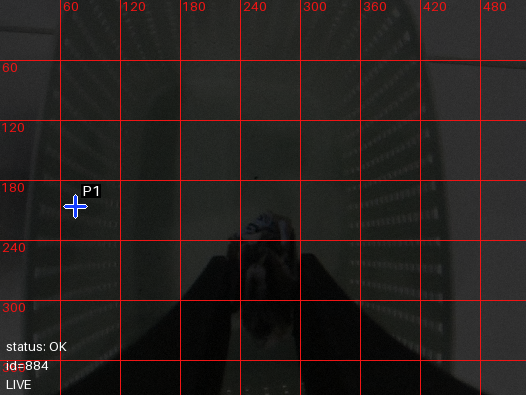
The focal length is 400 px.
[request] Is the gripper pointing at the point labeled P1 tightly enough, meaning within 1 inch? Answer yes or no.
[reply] No.
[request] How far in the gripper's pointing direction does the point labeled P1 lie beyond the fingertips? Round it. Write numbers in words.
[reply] Two inches.
